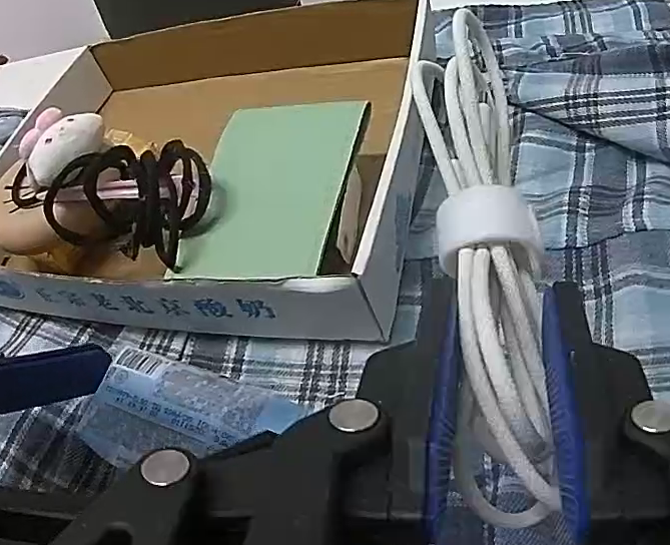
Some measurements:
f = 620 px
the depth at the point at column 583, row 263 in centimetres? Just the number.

22.1

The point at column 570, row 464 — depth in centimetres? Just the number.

7.7

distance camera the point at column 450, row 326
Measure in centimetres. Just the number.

10.9

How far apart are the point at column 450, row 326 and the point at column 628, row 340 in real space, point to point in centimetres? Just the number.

11.3

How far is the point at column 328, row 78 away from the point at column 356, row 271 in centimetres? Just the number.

18.0

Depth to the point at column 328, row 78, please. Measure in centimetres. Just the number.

33.9

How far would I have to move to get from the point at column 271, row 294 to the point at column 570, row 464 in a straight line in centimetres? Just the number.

14.4

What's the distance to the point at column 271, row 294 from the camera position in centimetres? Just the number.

21.0

